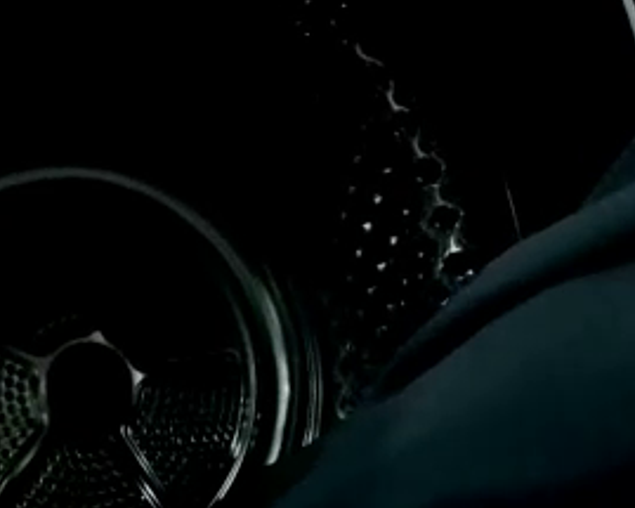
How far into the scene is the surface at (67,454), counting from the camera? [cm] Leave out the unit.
30.2
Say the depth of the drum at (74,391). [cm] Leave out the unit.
33.1
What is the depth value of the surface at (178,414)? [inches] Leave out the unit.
15.4
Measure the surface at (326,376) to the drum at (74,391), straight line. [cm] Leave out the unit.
31.3
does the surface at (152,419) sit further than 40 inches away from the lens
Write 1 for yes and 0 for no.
0
